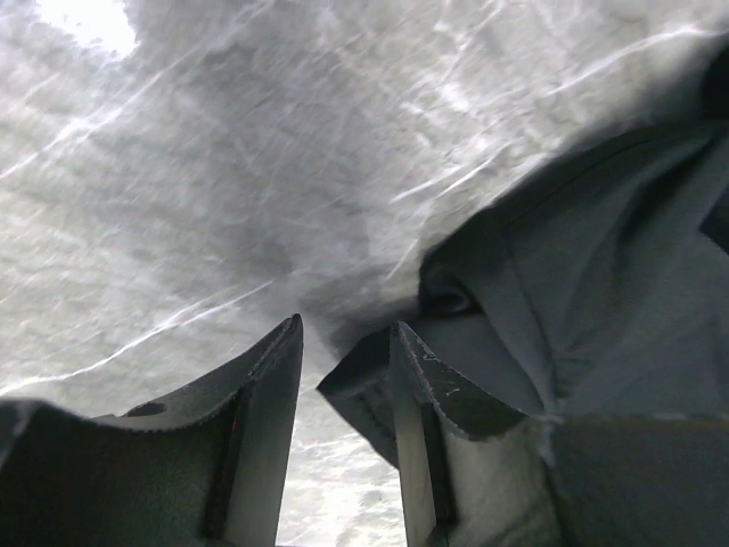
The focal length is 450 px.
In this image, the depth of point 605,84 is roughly 134 mm.
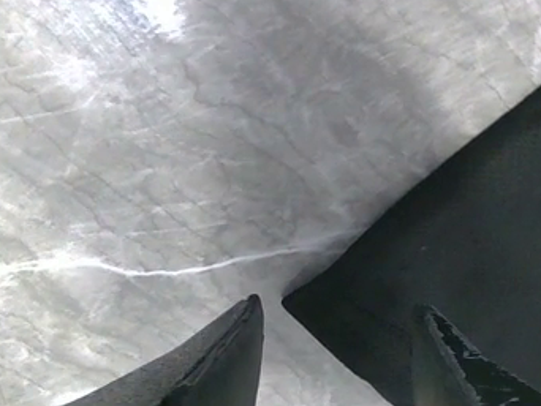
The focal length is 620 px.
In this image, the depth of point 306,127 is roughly 140 mm.
